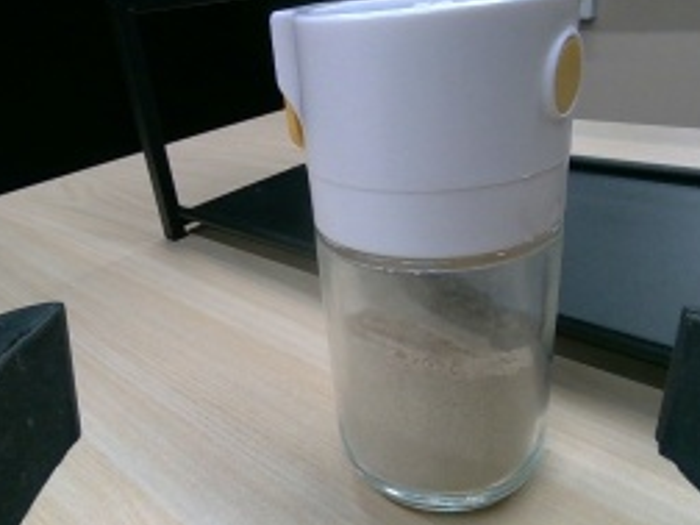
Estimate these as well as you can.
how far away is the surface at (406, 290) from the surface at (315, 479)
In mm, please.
80 mm
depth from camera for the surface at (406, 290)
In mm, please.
139 mm
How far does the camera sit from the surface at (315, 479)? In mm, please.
185 mm
